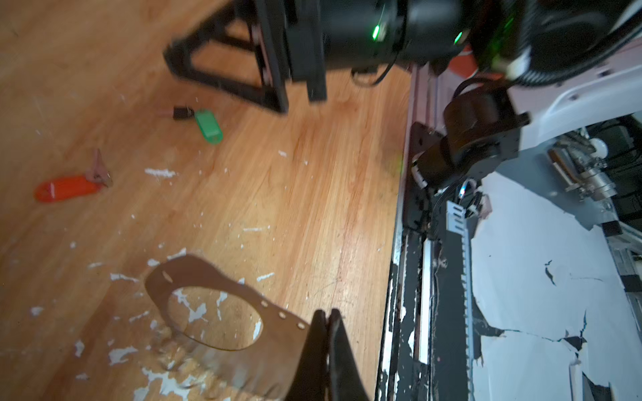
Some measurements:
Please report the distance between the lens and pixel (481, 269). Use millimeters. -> approx. 344 mm
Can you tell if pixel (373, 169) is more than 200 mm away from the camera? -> yep
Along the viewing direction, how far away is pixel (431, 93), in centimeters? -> approx. 47.5 cm
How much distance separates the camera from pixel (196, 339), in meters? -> approx. 0.208 m
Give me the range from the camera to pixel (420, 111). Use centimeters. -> approx. 43.9 cm
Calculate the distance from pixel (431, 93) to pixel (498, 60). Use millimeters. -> approx. 364 mm
